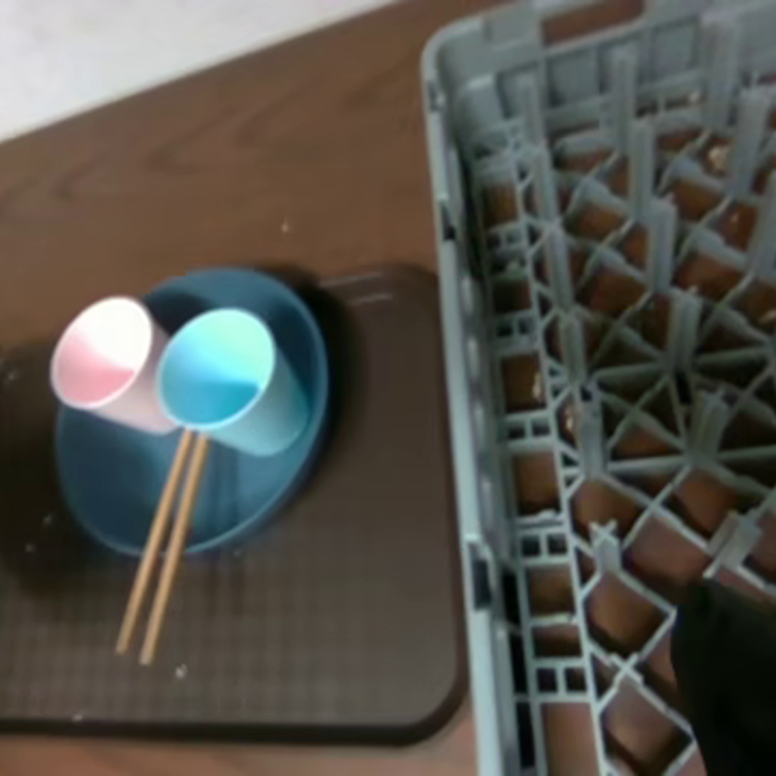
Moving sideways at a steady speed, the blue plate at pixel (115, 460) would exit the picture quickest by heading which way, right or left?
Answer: left
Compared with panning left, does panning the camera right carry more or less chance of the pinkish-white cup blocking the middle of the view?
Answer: less
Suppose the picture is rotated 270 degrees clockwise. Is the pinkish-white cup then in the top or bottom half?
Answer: bottom
